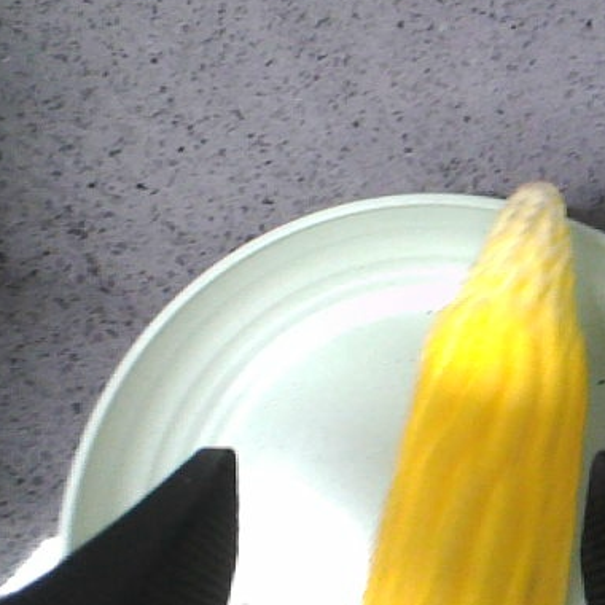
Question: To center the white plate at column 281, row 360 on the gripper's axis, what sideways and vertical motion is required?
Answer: Left: 1.5 in and down: 1.0 in.

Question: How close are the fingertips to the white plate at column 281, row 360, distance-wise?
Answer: Approximately 4.6 in.

